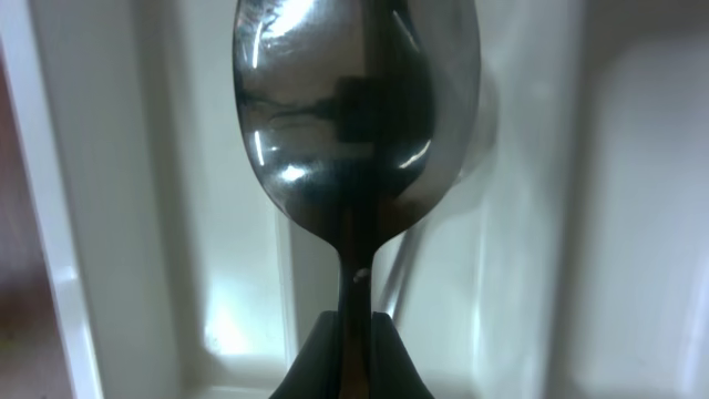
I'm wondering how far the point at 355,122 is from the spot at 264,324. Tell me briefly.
About 0.167 m apart.
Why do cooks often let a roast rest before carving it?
So it keeps more of its juices
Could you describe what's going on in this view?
A shiny metal spoon is held close to the camera, with its handle between dark gripper fingers at the bottom. Behind it is a blurry white tray with raised dividers, and another slim metallic utensil seems to be lying in it. A dark reddish-brown surface shows along the left edge.
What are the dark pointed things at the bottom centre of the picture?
The gripper's fingers
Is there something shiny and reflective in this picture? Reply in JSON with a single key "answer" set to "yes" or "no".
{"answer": "yes"}
